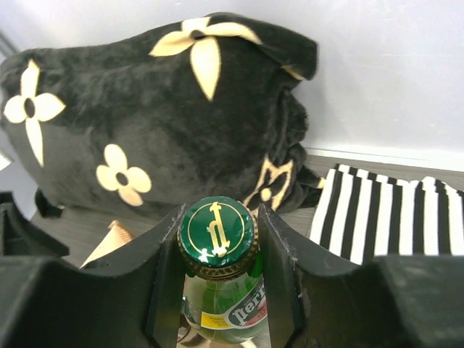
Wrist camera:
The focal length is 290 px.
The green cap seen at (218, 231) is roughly 28 mm across.
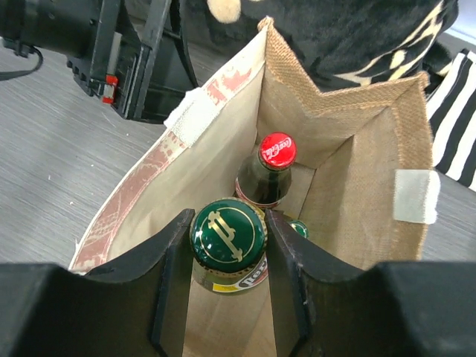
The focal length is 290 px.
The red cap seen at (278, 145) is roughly 26 mm across.
